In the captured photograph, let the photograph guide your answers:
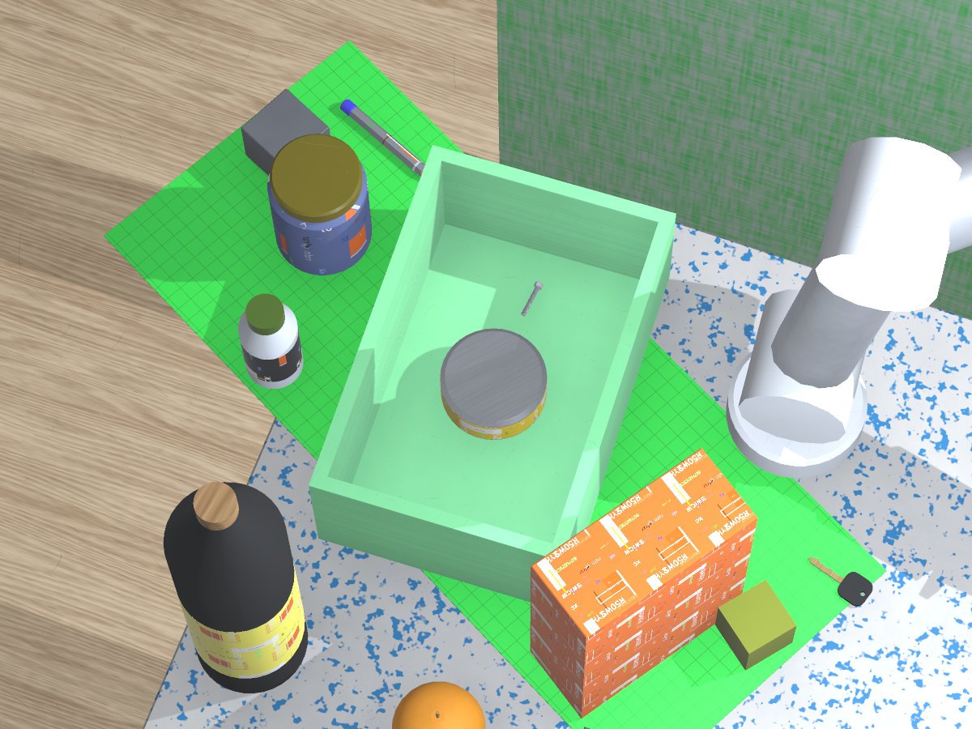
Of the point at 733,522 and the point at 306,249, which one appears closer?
the point at 733,522

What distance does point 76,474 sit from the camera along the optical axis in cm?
343.7

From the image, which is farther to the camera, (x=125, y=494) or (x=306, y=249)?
(x=125, y=494)

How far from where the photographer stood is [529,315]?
99.41 inches

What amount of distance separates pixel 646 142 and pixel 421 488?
0.691 m

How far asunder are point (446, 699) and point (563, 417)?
0.896 feet

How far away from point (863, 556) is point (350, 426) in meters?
0.418

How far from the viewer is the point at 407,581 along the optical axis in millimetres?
2444

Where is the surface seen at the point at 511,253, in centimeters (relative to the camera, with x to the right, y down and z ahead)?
(2.1, -9.1, 254.7)

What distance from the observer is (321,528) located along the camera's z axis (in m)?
2.431

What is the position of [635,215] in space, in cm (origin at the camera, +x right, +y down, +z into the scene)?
(11.7, -11.7, 242.9)

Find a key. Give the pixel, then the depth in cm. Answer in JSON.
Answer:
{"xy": [848, 584], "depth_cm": 243.4}

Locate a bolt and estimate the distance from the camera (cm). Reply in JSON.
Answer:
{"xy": [533, 295], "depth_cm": 252.7}

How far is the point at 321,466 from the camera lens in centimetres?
235.2

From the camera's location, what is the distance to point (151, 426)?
11.343 feet

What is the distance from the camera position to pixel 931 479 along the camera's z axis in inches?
97.32

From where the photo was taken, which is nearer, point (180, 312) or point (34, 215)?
point (180, 312)

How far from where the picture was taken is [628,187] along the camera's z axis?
3.153m

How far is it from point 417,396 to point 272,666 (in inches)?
10.51
